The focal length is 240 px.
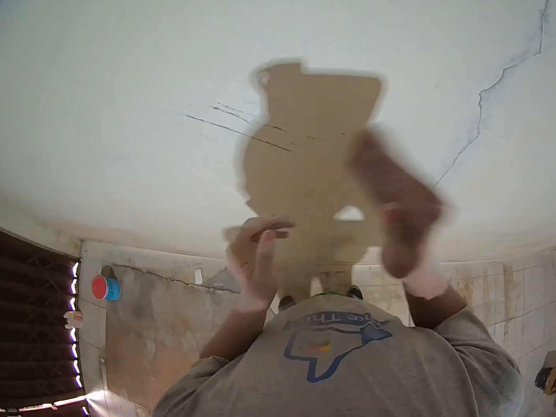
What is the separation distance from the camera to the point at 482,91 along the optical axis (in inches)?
6.20

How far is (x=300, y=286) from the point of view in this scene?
1.38 m

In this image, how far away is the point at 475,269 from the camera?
48.61 inches

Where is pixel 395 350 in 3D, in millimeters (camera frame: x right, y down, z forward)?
(134, 168, 223)

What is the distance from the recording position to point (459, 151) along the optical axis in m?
0.26

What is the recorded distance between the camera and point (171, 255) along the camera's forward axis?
1.55 meters

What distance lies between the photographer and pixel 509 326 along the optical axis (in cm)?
101.3

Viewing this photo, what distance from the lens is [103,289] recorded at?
4.188 ft

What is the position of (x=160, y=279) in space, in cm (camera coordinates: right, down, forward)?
(-80.7, 47.1, 145.0)

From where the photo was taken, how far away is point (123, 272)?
1507 millimetres

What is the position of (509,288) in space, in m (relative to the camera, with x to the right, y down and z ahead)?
(1.743, 0.620, 1.107)

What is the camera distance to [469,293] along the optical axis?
118.4 cm
